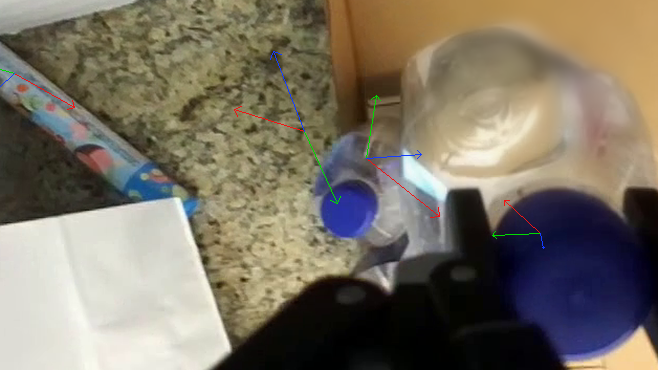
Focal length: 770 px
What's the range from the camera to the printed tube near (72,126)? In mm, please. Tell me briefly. Roughly 656mm.
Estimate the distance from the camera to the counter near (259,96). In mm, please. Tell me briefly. Depth: 642mm.
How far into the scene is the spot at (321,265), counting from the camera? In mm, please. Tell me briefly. 663mm from the camera.
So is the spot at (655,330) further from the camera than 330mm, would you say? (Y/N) N.
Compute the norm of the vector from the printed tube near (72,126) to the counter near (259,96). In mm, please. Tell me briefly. Roughly 153mm.
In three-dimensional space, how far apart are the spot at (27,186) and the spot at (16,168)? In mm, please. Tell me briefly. About 18mm.
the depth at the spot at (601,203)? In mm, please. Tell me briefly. Approximately 147mm.
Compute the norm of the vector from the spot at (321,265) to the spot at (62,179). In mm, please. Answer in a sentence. The distance is about 239mm.
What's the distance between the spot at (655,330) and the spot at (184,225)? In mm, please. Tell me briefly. Just about 525mm.
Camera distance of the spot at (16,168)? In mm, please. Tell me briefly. Roughly 698mm.
